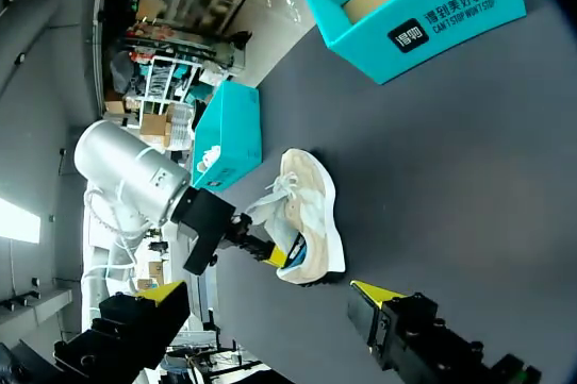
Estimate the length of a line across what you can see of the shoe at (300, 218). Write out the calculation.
Actual size: about 20.7 cm
Edges: (279, 176), (328, 273)
Size in the image = sqrt((328 - 279)^2 + (273 - 176)^2) = 109 px
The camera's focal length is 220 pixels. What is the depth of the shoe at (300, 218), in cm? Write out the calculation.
Distance = focal length * actual size / size in the image = 220 * 20.7 / 109 = 41.8 cm
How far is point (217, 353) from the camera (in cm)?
207.6
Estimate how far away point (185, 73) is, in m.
3.070
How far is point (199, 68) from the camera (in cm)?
303.6
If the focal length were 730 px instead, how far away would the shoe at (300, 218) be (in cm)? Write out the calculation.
Distance = focal length * actual size / size in the image = 730 * 20.7 / 109 = 138.6 cm
